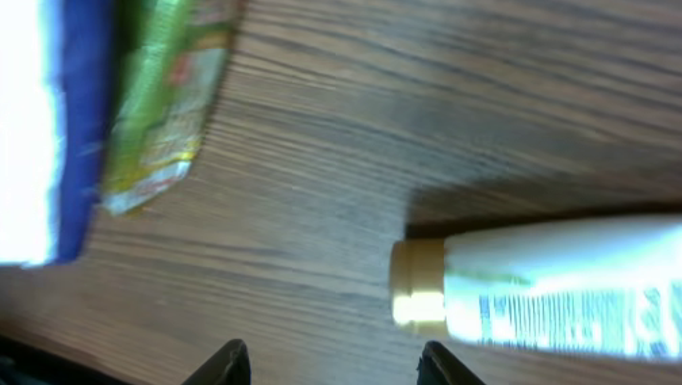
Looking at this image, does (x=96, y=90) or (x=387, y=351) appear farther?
(x=387, y=351)

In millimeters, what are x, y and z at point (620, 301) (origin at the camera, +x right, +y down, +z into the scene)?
(113, 44, 178)

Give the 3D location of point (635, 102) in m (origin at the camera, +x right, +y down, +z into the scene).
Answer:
(0.121, -0.037, 0.183)

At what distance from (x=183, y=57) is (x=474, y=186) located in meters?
0.147

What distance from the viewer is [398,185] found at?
0.231 metres

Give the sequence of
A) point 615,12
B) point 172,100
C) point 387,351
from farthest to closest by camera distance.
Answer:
point 387,351 → point 172,100 → point 615,12

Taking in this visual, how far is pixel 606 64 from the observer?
0.590 feet

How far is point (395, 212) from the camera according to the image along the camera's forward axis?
239 mm

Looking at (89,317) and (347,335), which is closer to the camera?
(347,335)

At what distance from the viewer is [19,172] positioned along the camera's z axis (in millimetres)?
158

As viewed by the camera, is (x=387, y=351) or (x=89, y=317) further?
(x=89, y=317)

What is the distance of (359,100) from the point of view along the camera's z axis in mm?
216

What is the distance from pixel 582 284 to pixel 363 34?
0.142 metres

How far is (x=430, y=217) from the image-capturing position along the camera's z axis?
9.21 inches

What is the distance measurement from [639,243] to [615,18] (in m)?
0.089

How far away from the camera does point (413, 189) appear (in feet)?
0.752

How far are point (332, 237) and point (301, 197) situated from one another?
0.031 m

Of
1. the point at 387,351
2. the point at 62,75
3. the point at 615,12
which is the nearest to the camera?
the point at 62,75

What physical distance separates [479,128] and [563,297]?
0.270ft

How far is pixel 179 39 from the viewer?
0.172 metres

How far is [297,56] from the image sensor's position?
21.4 centimetres

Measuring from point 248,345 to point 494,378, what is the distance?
174 millimetres

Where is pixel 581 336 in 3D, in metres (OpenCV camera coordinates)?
(0.102, 0.061, 0.186)
